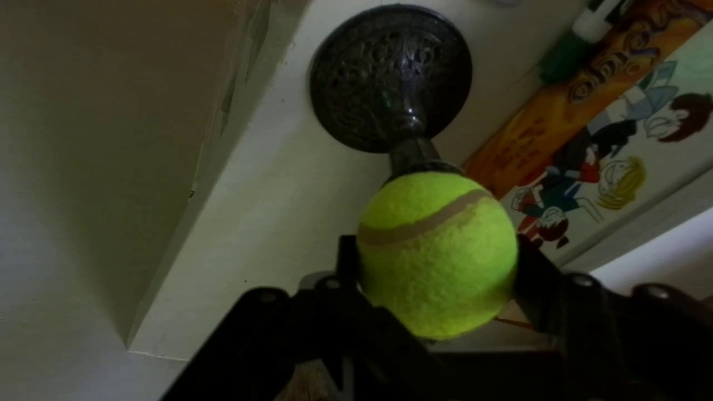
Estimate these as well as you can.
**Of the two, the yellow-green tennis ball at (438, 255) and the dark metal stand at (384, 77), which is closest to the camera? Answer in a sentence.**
Of the yellow-green tennis ball at (438, 255) and the dark metal stand at (384, 77), nearest the camera position is the yellow-green tennis ball.

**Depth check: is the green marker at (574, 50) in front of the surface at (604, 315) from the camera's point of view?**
No.

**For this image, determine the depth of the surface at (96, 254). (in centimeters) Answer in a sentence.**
The surface at (96, 254) lies at roughly 49.1 centimeters from the camera.

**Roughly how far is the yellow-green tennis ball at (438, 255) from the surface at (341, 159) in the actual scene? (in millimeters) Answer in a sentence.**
Between the yellow-green tennis ball at (438, 255) and the surface at (341, 159), the distance is 154 millimeters.

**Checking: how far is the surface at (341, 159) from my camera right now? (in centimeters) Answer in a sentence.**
Along the camera's viewing axis, the surface at (341, 159) is 27.5 centimeters out.

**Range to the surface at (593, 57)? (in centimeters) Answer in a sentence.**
From the lens, the surface at (593, 57) is about 22.2 centimeters away.

